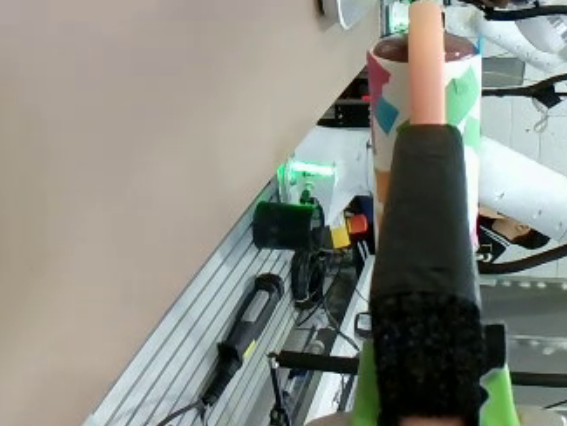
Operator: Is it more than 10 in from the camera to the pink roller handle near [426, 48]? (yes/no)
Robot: No
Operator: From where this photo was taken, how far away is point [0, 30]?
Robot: Approx. 28.6 cm
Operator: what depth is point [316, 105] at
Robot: Approx. 81.0 cm
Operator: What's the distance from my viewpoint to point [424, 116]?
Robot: Approx. 17.9 cm
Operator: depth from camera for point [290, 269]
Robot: Approx. 117.6 cm
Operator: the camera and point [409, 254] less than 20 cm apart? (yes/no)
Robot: Yes
